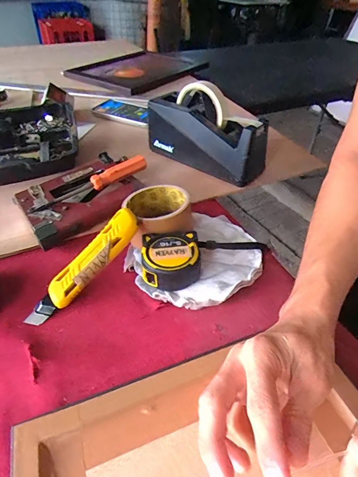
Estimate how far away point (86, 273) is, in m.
0.344
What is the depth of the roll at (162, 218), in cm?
42.2
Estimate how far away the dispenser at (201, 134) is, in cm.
52.6
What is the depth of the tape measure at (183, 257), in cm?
37.5
